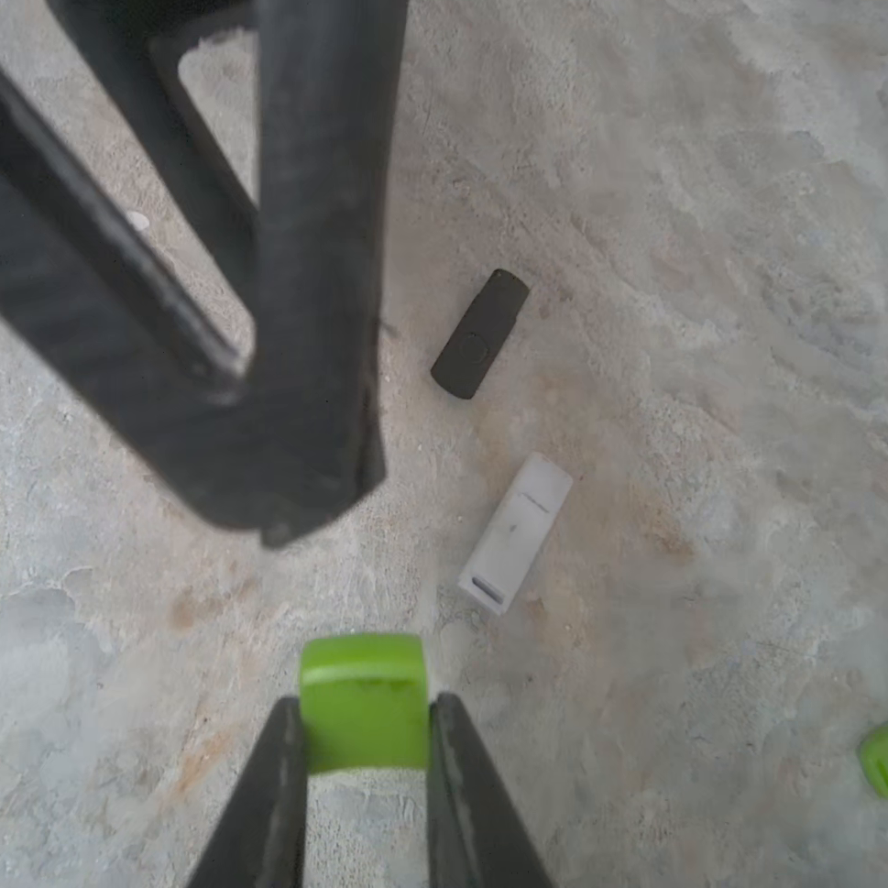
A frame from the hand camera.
1. Looking at the image, how far left or right of the fingertips is the white drive at x=517, y=532? A rough figure will do.
Right by 5 cm.
2. Looking at the image, how far left or right of the fingertips is the black drive at x=480, y=345? A rough figure will do.
Right by 4 cm.
3. How far ahead of your fingertips is the white drive at x=517, y=532, counting only the way the gripper faces? A rough figure will do.
12 cm.
4. Determine if the end effector, advanced 9 cm along its pointing direction, would still be short of the black drive at x=480, y=345.
Yes.
